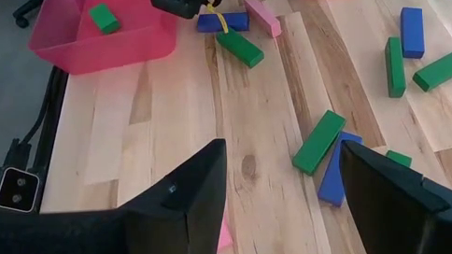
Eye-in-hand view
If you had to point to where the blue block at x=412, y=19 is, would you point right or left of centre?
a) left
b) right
b) right
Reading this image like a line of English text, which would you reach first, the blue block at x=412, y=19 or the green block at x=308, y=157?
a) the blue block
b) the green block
b) the green block
